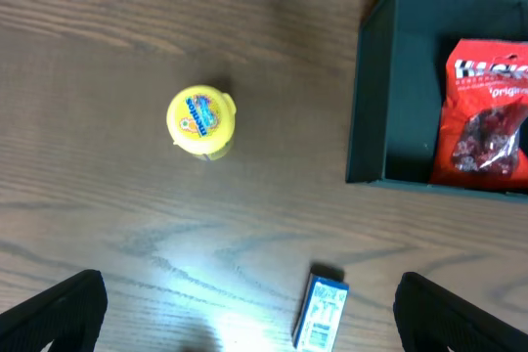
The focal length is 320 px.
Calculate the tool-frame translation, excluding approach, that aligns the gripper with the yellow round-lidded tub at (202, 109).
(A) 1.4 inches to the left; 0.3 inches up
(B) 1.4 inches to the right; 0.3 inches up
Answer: A
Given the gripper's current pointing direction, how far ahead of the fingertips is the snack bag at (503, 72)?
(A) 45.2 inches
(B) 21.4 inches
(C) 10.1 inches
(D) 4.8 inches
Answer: C
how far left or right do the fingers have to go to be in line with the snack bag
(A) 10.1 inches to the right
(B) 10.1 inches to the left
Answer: A
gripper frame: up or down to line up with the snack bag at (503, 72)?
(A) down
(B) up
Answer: B
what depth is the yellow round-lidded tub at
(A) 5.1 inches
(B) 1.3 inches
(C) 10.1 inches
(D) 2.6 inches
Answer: C
